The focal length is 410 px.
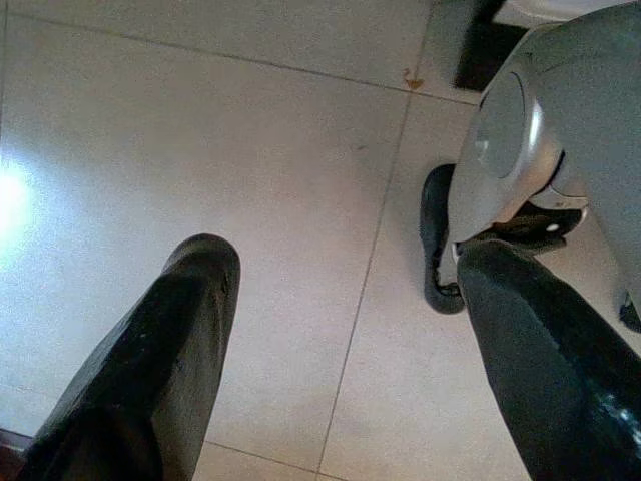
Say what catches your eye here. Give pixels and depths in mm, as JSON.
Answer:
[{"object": "floor tiles", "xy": [249, 180], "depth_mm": 561}]

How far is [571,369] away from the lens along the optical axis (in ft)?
0.202

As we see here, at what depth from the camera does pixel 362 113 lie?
0.537m

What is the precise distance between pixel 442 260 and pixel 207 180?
32.8 cm

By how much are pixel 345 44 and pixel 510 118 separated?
1.175ft

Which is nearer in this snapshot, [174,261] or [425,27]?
[174,261]

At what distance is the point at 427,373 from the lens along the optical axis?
572mm

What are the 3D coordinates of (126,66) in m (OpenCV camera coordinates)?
(-0.263, -0.233, 0.553)

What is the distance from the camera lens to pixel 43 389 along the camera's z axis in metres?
0.658

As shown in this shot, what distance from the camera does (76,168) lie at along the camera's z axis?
587mm

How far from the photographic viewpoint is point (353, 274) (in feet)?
1.871

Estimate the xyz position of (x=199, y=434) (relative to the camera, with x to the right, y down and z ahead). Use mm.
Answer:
(-23, 36, 76)

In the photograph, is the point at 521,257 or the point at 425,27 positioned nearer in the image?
the point at 521,257

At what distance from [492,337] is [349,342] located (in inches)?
20.07

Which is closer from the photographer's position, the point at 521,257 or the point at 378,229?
the point at 521,257

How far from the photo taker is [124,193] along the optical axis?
582mm

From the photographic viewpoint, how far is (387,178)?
54.5cm

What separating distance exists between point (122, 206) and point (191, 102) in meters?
0.179
